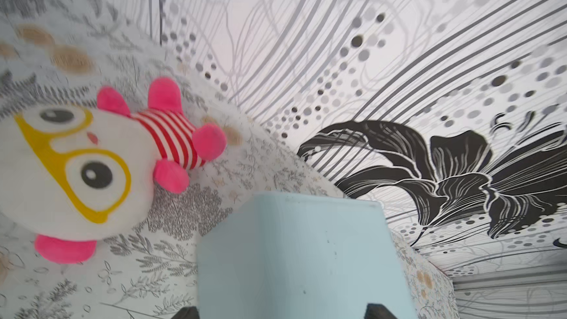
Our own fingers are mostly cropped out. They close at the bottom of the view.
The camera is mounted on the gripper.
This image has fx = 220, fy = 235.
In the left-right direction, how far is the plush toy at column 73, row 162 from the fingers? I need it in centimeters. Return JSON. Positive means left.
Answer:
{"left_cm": 16.2}
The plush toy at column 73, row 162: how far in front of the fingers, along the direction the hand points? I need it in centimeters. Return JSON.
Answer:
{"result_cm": 10.2}
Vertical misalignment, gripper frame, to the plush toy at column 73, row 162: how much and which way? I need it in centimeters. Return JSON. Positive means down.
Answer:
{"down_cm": -2.7}
